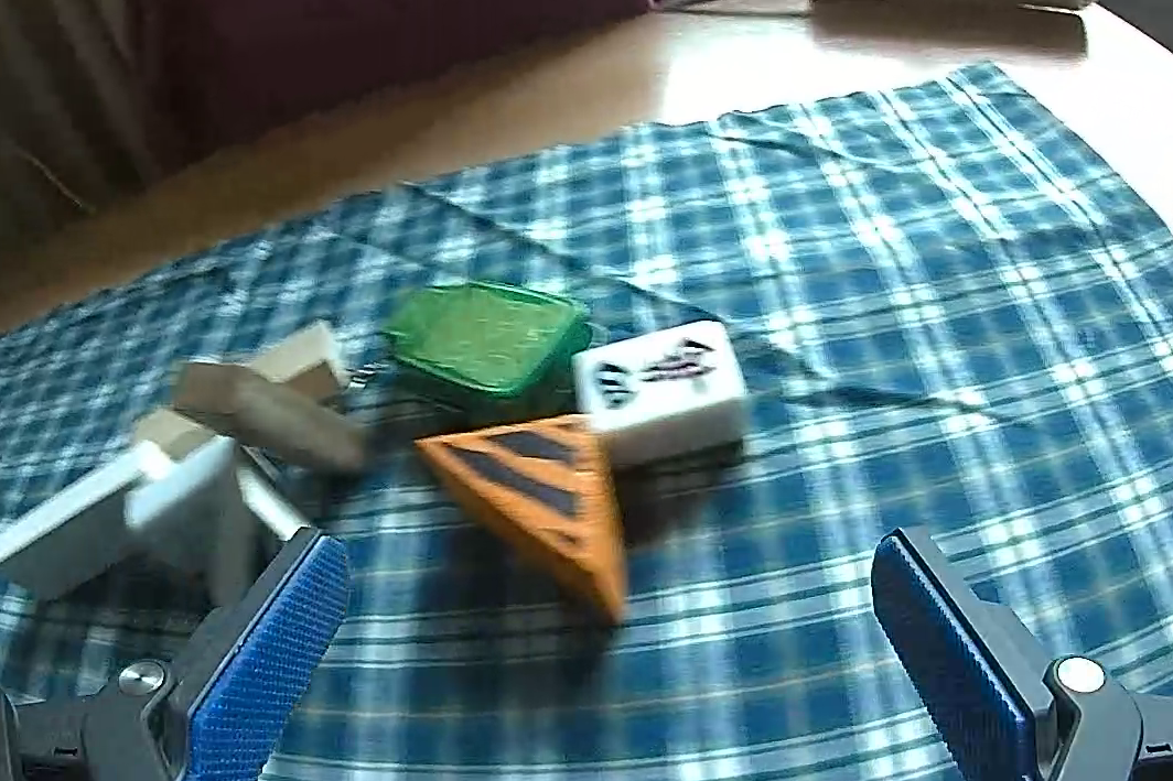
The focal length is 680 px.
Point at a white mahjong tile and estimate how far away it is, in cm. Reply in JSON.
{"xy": [664, 396], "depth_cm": 16.3}
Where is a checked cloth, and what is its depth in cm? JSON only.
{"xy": [888, 338], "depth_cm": 18.2}
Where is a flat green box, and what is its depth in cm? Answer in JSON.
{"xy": [491, 344], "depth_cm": 18.7}
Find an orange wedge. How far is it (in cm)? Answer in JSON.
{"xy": [540, 514], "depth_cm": 13.5}
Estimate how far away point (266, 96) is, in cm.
49.1
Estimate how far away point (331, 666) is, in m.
0.148
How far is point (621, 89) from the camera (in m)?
0.339
